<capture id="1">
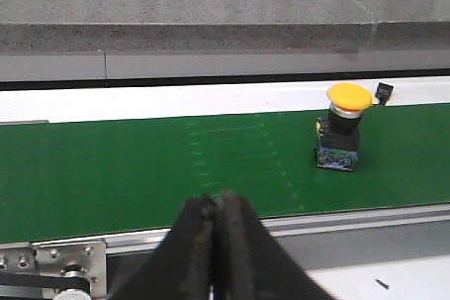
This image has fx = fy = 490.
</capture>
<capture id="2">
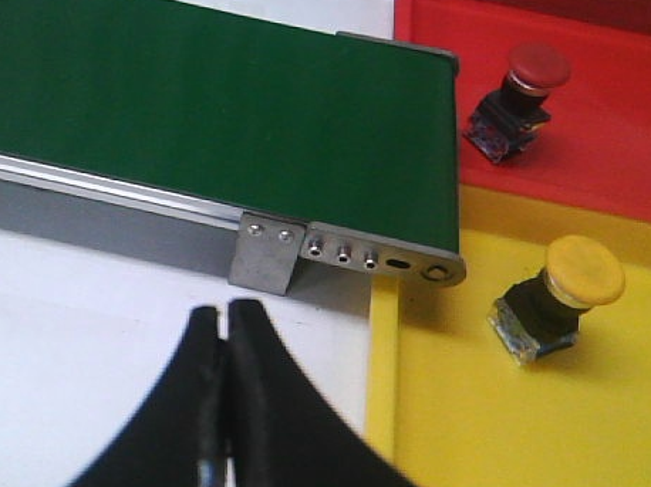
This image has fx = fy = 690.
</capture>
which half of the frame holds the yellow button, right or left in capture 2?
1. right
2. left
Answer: 1.
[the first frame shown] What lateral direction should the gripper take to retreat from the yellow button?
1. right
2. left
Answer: 2.
